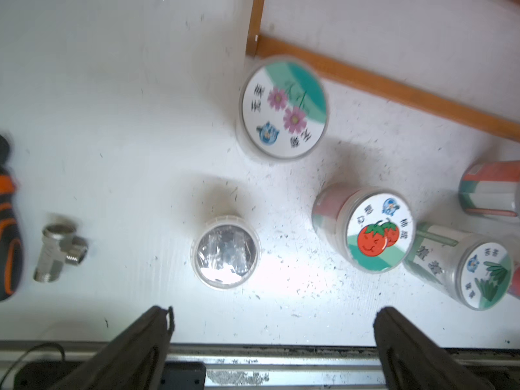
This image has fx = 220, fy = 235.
The orange label @ x=502, y=171 is located 372 mm from the end effector's fingertips.
The off-center distance of the metal tee fitting from the gripper centerline is 219 mm to the left.
The approach-axis offset between the TCP and the metal tee fitting is 113 mm.
